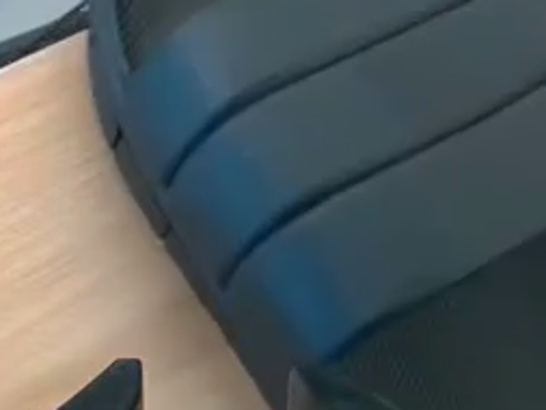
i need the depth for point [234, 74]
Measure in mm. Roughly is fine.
150 millimeters
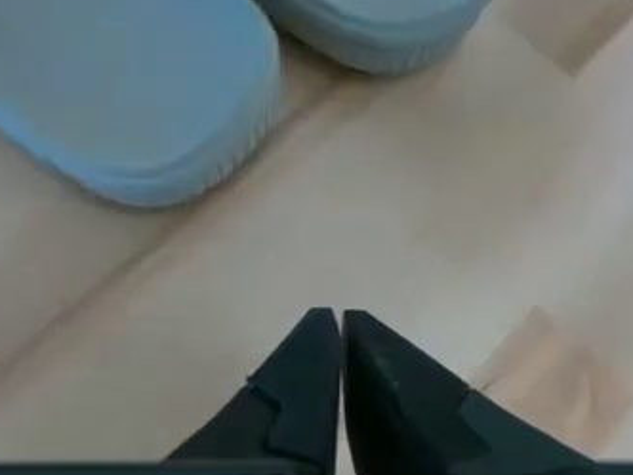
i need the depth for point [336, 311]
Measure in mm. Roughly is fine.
195 millimeters
